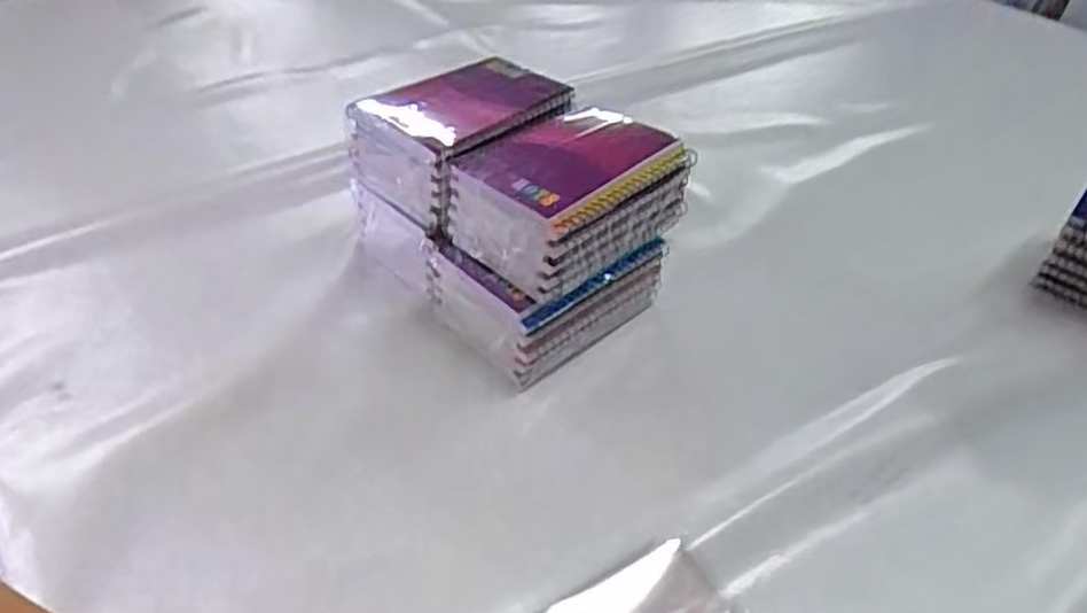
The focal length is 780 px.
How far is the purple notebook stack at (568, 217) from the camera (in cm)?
49.8
